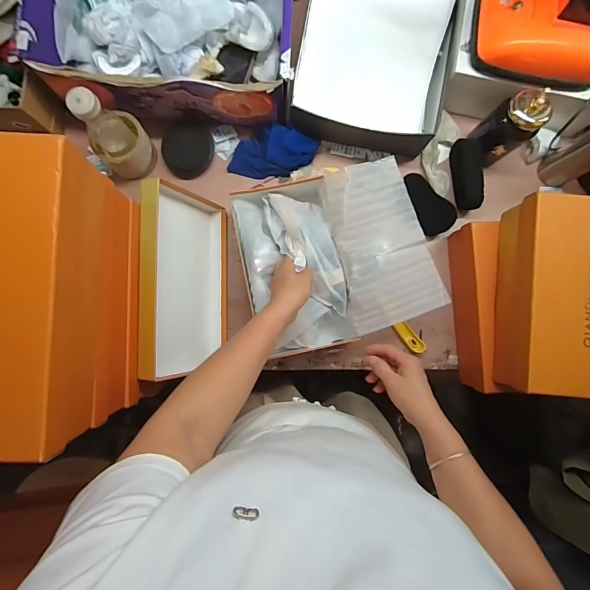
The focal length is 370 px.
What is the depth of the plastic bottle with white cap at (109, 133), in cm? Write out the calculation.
Opposite edges: (74, 87), (147, 175)
Actual span ≈ 18.3 cm
Apparent span = sqrt((147 - 74)^2 + (175 - 87)^2) = 114 px
Depth = focal length * actual span / apparent span = 370 * 18.3 / 114 = 59.4 cm
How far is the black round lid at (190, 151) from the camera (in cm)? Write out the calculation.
Opposite edges: (187, 122), (187, 180)
Actual span ≈ 10.6 cm
Apparent span = 180 - 122 = 58 px
Depth = focal length * actual span / apparent span = 370 * 10.6 / 58 = 67.6 cm
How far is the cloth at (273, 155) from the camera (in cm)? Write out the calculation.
Opposite edges: (233, 152), (317, 152)
Actual span ≈ 15.4 cm
Apparent span = 317 - 233 = 84 px
Depth = focal length * actual span / apparent span = 370 * 15.4 / 84 = 67.8 cm
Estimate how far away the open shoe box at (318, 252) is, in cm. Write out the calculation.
Opposite edges: (277, 186), (310, 350)
Actual span ≈ 29.5 cm
Apparent span = sqrt((310 - 277)^2 + (350 - 186)^2) = 167 px
Depth = focal length * actual span / apparent span = 370 * 29.5 / 167 = 65.4 cm
